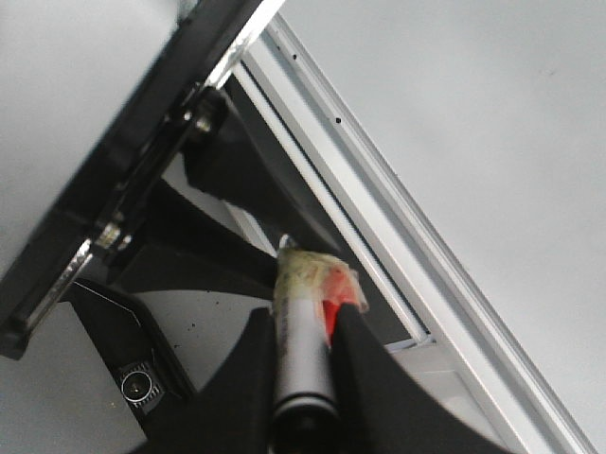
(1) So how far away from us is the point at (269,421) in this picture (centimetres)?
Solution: 8.0 centimetres.
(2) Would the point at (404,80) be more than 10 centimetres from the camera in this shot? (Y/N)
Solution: Y.
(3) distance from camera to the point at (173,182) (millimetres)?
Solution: 186 millimetres.
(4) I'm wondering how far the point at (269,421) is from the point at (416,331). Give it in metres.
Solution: 0.248 metres.
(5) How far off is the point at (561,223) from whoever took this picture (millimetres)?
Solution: 173 millimetres.
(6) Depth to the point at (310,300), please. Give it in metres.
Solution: 0.117 metres.
